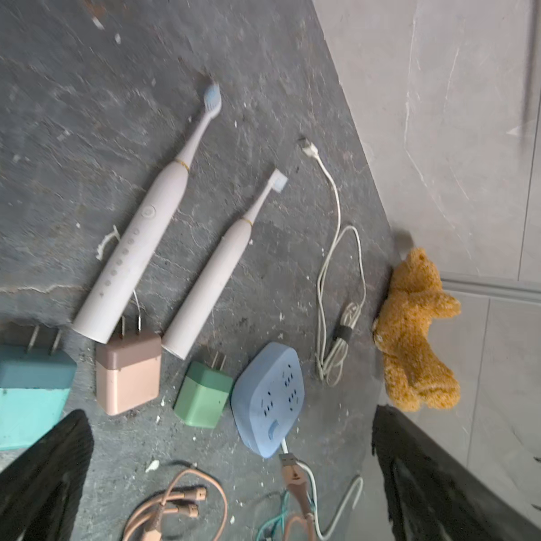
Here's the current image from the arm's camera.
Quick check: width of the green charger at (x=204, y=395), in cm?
Around 4.5 centimeters

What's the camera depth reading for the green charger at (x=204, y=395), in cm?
Around 26.4 centimeters

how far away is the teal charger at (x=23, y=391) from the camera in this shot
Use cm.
Around 16.5 centimeters

